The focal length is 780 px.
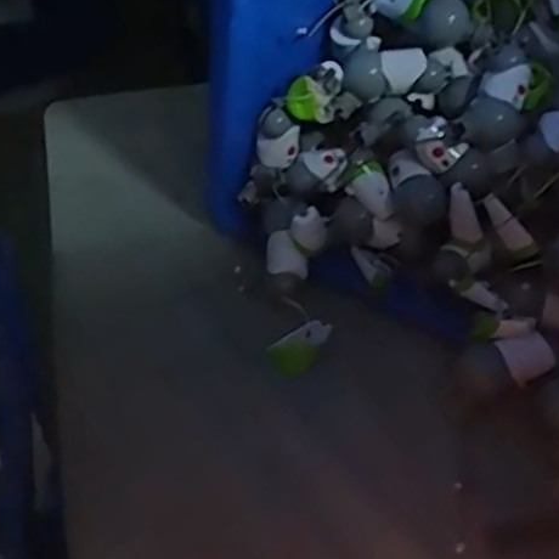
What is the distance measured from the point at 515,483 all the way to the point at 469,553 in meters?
0.051

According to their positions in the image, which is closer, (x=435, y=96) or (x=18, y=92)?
(x=435, y=96)

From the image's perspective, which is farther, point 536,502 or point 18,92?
point 18,92

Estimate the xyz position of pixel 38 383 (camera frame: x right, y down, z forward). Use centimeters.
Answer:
(-23.7, 10.1, 77.3)

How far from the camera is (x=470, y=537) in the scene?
503mm

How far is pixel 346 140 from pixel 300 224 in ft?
0.263

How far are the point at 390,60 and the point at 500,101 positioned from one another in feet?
0.271

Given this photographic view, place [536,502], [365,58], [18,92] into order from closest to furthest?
1. [536,502]
2. [365,58]
3. [18,92]

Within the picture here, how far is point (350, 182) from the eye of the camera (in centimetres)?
56.0

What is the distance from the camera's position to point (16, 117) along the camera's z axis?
6.485ft

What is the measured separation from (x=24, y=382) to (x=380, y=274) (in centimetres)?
40.0

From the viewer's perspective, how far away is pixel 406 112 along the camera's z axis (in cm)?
55.6

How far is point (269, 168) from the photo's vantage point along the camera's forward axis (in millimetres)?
578

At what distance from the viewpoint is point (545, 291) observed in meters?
0.535

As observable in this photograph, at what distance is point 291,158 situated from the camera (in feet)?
1.884

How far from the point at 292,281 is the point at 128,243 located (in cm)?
14.1

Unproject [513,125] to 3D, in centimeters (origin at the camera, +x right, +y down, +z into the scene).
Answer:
(16.0, -10.6, 54.0)

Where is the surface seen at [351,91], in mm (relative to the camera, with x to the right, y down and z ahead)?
(52, -136, 562)

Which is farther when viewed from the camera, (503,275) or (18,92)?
(18,92)

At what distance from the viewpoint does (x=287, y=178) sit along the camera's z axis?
577mm

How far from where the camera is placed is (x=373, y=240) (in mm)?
577

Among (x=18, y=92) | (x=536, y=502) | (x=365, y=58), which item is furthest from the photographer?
(x=18, y=92)

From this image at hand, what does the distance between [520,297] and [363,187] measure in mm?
129
